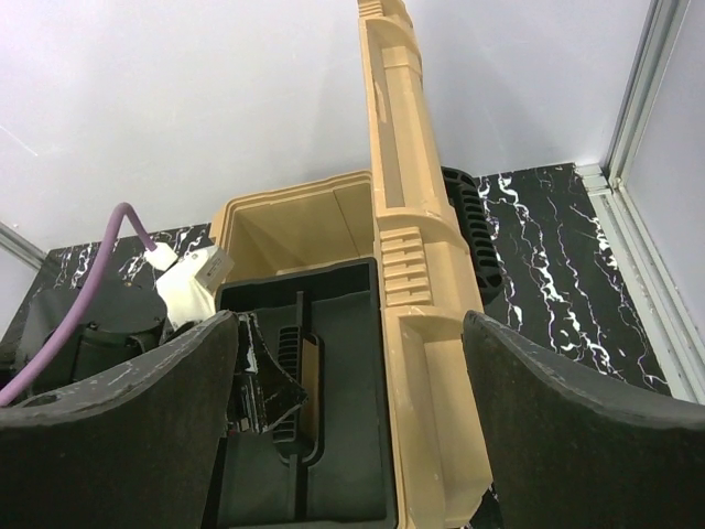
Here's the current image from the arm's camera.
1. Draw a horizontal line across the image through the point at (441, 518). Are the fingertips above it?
yes
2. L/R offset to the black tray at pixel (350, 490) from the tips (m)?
0.004 m to the left
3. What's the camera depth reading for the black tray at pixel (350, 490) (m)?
0.408 m
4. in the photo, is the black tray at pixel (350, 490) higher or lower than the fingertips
lower
